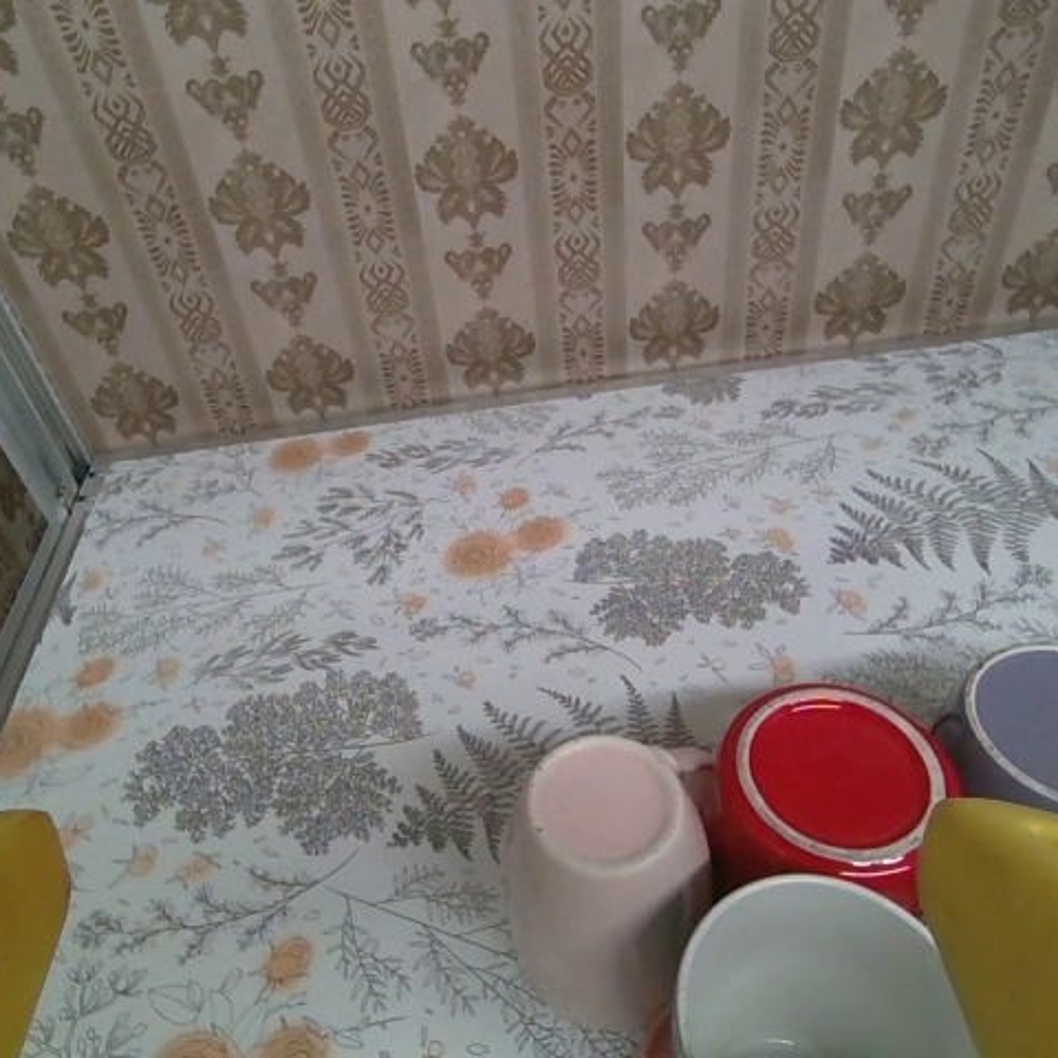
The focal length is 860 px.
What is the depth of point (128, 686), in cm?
49.0
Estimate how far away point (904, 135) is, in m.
0.571
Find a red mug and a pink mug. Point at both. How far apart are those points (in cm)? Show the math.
Red mug: pixel (825, 783), depth: about 30.1 cm
Pink mug: pixel (605, 849), depth: about 27.7 cm
Difference across the image: about 8.3 cm
Depth difference = 30.1 - 27.7 = 2.4 cm
Total distance = sqrt(difference across the image^2 + depth difference^2) = sqrt(8.3^2 + 2.4^2) = 8.6 cm
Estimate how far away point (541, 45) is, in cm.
52.4
